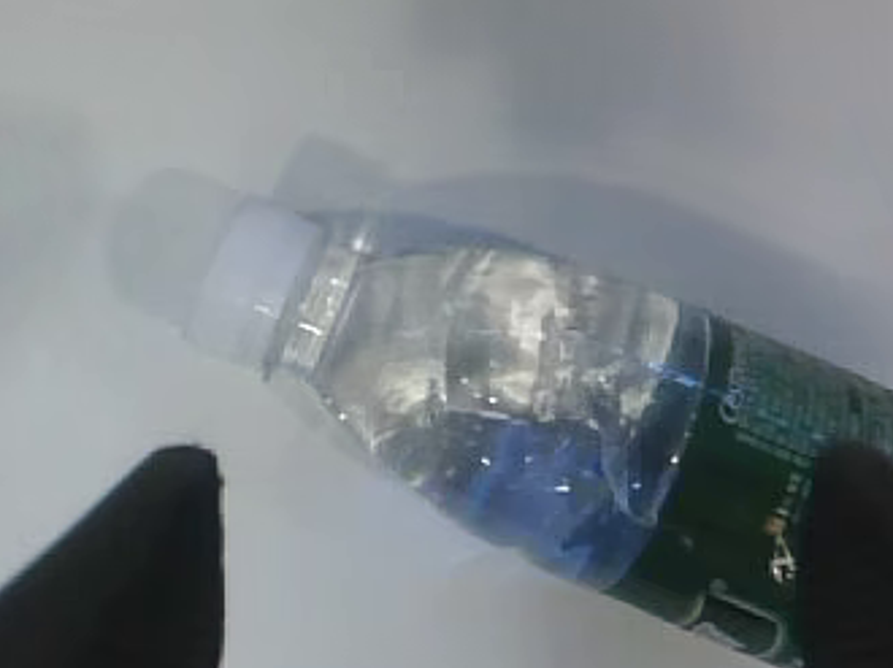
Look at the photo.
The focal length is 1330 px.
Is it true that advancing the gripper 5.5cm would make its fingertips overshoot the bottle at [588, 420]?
Nope.
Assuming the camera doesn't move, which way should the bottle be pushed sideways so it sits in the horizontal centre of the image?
Left.
